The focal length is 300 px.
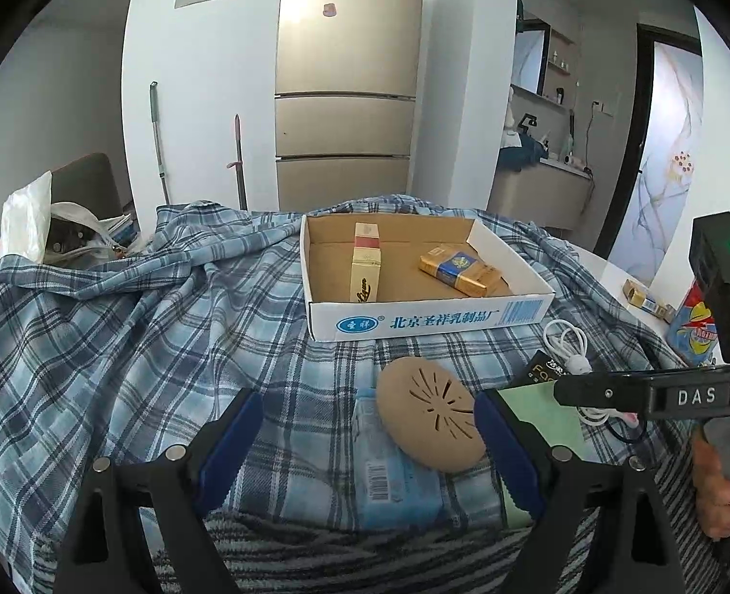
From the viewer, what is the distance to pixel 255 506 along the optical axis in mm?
121

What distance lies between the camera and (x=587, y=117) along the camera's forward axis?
53.14 inches

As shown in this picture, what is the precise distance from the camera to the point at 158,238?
32.2 centimetres

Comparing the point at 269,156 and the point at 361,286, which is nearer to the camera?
the point at 361,286

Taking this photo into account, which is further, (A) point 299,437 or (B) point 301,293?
(B) point 301,293

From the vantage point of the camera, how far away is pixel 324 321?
0.718 feet

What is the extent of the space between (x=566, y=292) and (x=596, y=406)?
0.825 feet

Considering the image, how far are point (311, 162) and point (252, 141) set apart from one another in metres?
0.588

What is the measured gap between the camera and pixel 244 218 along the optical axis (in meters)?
0.430

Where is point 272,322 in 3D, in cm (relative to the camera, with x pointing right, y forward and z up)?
(-8.2, 25.3, -2.2)

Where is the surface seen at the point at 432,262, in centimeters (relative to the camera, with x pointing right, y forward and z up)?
(7.5, 32.5, 3.8)

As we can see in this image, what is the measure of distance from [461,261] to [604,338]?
0.202m

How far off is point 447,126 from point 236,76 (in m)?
1.090

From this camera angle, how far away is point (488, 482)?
146 mm

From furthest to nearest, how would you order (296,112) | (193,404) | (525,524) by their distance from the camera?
(296,112) → (193,404) → (525,524)

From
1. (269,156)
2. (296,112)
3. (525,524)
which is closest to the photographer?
(525,524)

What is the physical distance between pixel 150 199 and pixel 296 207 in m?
1.007

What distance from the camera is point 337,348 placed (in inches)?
9.13

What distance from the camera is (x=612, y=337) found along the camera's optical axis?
25.3cm

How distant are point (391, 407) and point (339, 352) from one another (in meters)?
0.089

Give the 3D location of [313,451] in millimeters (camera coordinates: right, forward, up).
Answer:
(-32, 161, -94)

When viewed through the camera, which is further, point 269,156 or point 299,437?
point 269,156

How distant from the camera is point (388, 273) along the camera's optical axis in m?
0.329
